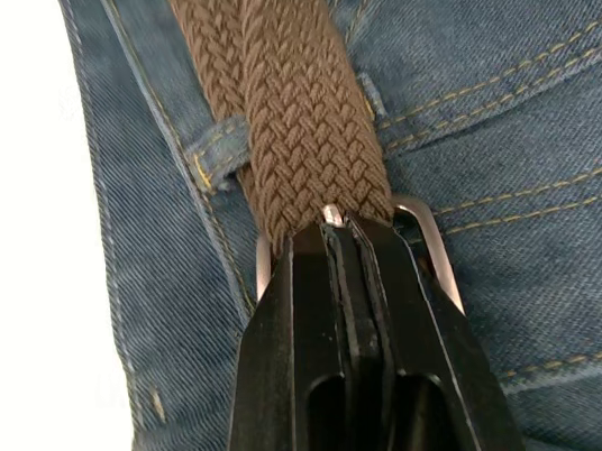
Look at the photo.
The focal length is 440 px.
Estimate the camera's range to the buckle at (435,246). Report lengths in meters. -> Its depth is about 0.090 meters.
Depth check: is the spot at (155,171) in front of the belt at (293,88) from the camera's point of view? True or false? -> False
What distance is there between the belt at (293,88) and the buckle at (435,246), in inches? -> Roughly 1.9 inches in a straight line.
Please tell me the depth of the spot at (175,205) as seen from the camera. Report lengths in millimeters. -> The spot at (175,205) sits about 119 millimeters away.
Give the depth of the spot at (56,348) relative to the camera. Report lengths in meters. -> Around 0.121 meters.
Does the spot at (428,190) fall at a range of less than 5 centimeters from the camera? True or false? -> False
